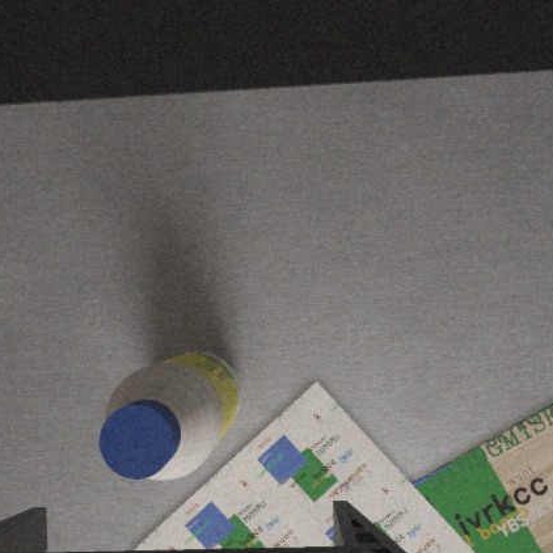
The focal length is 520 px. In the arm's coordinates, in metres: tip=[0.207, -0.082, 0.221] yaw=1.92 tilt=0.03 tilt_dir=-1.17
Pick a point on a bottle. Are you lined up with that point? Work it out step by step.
Bottle: at (169, 417)
Going straight down, the gripper lands at: (253, 412)
Offset right in the picture ≈ -0.022 m
Offset up in the picture ≈ 0.020 m
Picture right, in the arm's axes = (cos(yaw), sin(yaw)) = (cos(1.92), sin(1.92)) = (-0.342, 0.940)
Picture up, in the arm's axes = (-sin(yaw), cos(yaw)) = (-0.940, -0.342)
Move = offset right × picture right + offset up × picture up = -0.022 × (-0.342, 0.940) + 0.020 × (-0.940, -0.342) = (-0.011, -0.028) m
Target = tip + move = (0.207, -0.082) + (-0.011, -0.028) = (0.196, -0.110) m
Distance to move = √((-0.011)² + (-0.028)²) = 0.030 m
Lined up (within 0.02 m)? 0.030 ≥ 0.02, so no
